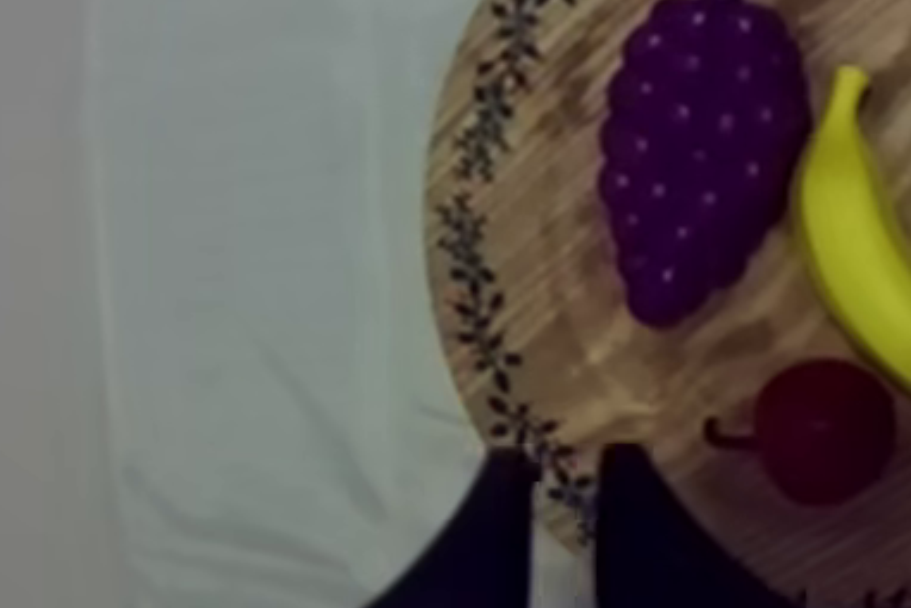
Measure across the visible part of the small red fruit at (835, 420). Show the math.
Physical size ≈ 4.9 cm
Opposite edges: (768, 473), (883, 384)
Size in the image = √((883 - 768)² + (473 - 384)²) = 145 px
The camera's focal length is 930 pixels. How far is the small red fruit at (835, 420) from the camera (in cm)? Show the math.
Distance = focal length × physical size / size in the image = 930 × 4.9 / 145 = 31.4 cm
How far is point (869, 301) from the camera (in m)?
0.285
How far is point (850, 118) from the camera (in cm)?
30.1
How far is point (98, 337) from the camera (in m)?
0.508
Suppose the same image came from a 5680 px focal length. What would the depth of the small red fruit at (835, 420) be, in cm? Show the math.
Distance = focal length × physical size / size in the image = 5680 × 4.9 / 145 = 191.9 cm
